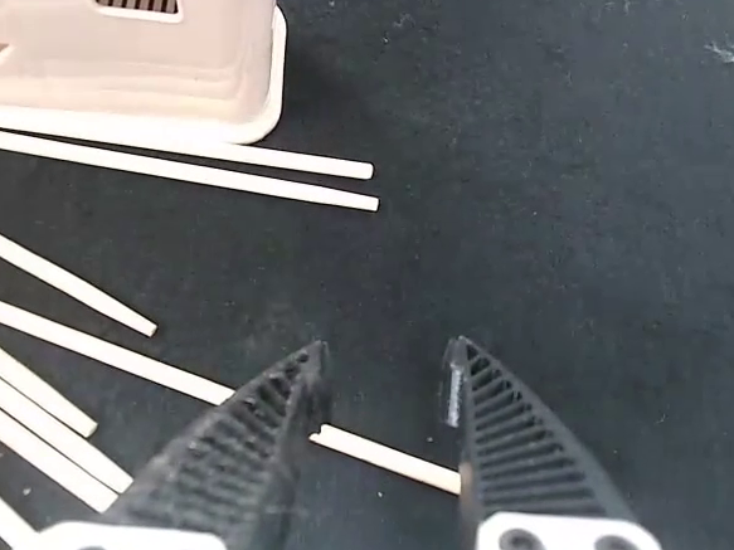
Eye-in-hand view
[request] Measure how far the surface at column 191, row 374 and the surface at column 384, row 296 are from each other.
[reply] around 6.9 centimetres
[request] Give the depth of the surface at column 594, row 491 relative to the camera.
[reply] around 8.8 centimetres
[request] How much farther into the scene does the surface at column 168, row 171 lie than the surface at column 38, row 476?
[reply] around 3.7 centimetres
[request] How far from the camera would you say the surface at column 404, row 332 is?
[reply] around 19.7 centimetres
